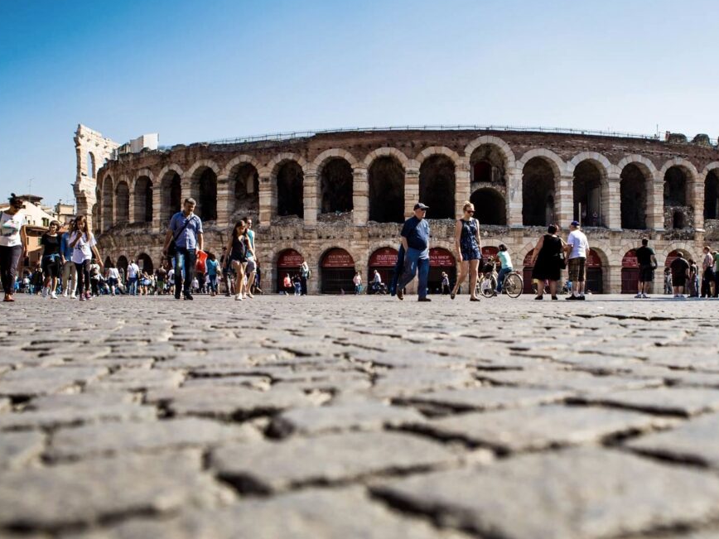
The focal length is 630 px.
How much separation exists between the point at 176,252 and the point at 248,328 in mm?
8091

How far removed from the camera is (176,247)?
1326 centimetres

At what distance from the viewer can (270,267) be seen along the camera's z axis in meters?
32.8

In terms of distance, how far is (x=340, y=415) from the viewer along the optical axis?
76.9 inches

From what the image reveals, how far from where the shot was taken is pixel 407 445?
156 centimetres

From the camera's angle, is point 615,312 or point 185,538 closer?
point 185,538

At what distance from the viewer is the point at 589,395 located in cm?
215

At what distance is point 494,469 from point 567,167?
1281 inches

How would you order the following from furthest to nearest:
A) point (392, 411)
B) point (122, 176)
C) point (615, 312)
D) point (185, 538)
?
point (122, 176), point (615, 312), point (392, 411), point (185, 538)

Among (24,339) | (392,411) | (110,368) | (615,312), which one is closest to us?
(392,411)

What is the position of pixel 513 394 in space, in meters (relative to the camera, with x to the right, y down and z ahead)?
(0.56, 0.45, 2.22)

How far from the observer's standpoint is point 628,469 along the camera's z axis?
128cm

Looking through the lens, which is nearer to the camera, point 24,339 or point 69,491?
point 69,491

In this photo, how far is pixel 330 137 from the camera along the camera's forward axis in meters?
32.2

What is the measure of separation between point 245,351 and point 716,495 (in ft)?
10.1

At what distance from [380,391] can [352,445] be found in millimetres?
823

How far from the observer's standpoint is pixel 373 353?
3709 millimetres

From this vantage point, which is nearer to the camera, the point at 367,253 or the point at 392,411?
the point at 392,411

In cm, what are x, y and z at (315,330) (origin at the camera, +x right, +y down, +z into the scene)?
(-37, 53, 544)

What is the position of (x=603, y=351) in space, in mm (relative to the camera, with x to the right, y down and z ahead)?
(1441, 483, 3591)

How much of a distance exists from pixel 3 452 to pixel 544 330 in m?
4.35

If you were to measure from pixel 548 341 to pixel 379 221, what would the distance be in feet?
102

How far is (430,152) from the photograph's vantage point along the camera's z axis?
31.3 m
